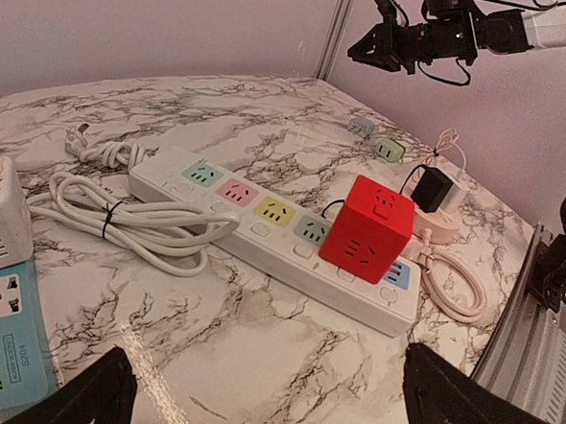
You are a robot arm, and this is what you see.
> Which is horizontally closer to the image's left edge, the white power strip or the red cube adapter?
the white power strip
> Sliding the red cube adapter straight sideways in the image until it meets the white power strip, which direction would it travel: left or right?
left
